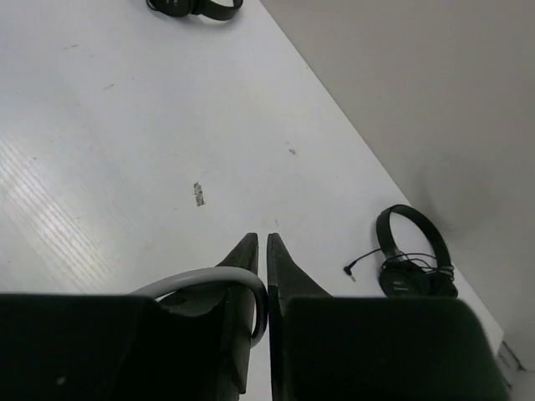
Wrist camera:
Is the headphones at <402, 277> left or right of the gripper, and by how much? Round it. Reply in plain English.
The left/right displacement of the headphones at <402, 277> relative to the tool tip is 0.20 m right.

Forward distance along the tool axis, fingertips to the headphones at <402, 277>? Round it. Reply in plain English.
For the fingertips to be even with the headphones at <402, 277>, the arm must advance 0.14 m.

